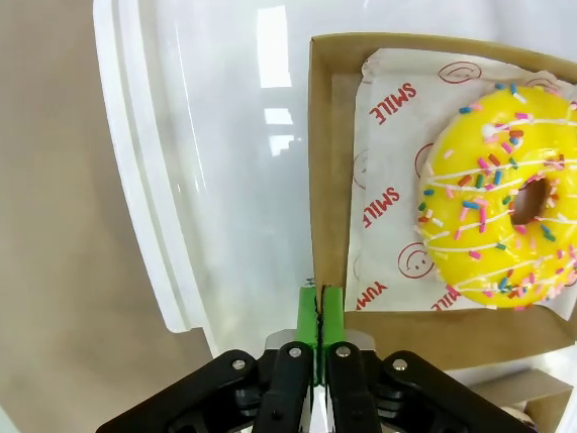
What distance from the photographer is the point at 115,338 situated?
185mm

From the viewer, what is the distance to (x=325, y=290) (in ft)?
0.44

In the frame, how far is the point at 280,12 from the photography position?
127 mm

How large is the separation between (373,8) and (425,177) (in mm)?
69

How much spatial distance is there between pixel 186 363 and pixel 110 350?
48 mm

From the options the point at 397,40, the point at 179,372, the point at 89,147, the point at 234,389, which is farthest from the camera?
the point at 179,372

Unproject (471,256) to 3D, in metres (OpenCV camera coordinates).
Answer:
(0.067, 0.015, 0.122)

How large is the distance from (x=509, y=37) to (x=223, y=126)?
0.420 ft

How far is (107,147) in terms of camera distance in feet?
0.51

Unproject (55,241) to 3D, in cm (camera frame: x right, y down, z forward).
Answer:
(-12.7, 1.3, 17.1)

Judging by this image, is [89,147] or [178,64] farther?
[89,147]

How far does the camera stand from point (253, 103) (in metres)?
0.14

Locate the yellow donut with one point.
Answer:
(513, 222)

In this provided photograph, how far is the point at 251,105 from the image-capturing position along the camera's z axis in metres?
0.14

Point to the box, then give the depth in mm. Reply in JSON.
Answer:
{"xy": [329, 155], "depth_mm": 145}

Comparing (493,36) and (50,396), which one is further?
(50,396)

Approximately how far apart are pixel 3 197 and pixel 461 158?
0.23 metres

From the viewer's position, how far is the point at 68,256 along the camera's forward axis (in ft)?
0.57

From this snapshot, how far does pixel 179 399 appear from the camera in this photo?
0.09 metres
